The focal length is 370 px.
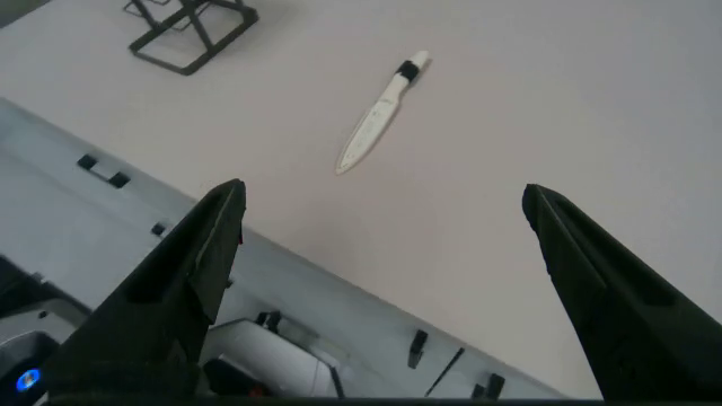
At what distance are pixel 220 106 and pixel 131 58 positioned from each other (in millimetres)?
166

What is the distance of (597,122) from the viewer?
359 millimetres

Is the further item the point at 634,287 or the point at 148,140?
the point at 148,140

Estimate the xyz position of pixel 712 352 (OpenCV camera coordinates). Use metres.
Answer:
(0.061, 0.026, 0.063)

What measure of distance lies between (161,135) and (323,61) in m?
0.200

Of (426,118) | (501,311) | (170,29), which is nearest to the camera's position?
(501,311)

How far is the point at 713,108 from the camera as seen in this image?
1.166 feet

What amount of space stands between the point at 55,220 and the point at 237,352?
900 millimetres

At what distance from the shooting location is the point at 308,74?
0.427 meters

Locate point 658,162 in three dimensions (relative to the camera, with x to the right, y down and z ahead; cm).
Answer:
(27.1, -3.4, 33.0)

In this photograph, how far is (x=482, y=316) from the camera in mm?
282

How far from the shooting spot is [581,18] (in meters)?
0.443

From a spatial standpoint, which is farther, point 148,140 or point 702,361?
point 148,140

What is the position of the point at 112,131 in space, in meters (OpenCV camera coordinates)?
(-0.273, -0.078, 0.411)

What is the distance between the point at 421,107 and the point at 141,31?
40.1 cm

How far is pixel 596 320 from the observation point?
0.279 ft

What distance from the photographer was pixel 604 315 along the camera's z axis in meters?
0.082

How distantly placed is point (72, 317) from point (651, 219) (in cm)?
52.4

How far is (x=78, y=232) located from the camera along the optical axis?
127.2 centimetres

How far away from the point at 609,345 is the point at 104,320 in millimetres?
103

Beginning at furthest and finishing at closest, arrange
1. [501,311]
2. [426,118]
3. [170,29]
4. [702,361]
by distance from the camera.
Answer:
[170,29], [426,118], [501,311], [702,361]

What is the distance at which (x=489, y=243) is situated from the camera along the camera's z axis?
305mm

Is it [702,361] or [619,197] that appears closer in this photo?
[702,361]
